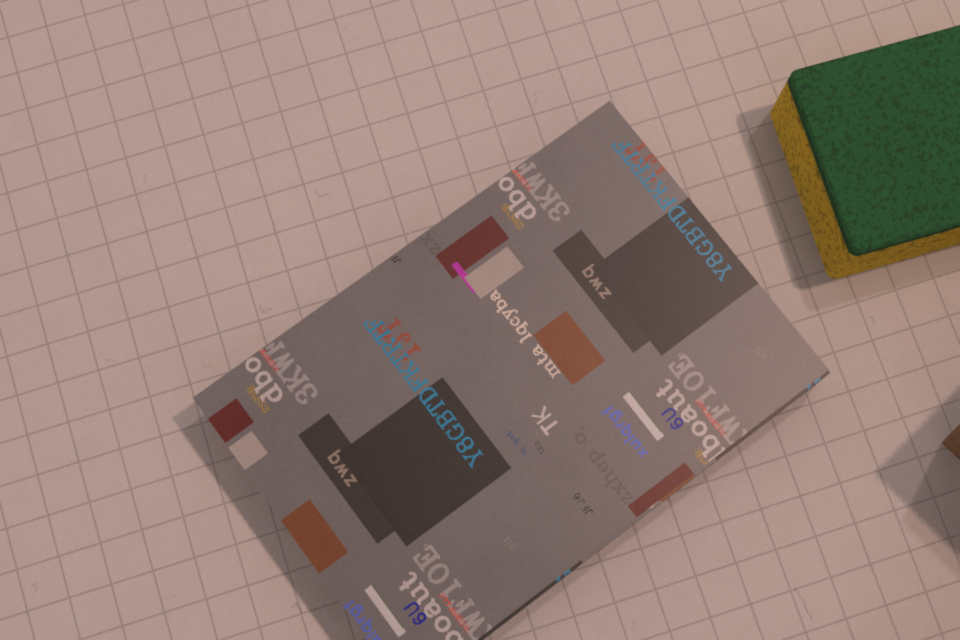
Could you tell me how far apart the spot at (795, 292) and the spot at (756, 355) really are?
4.2 centimetres

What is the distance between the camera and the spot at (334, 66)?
56.7 centimetres

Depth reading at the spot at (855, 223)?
51.7 centimetres

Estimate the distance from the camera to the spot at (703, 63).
57.0 centimetres

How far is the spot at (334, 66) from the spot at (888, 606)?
27.8 centimetres

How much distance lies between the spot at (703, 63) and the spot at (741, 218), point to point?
6.2 centimetres

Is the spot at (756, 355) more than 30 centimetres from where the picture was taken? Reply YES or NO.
YES

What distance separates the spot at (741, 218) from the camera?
55.6 centimetres

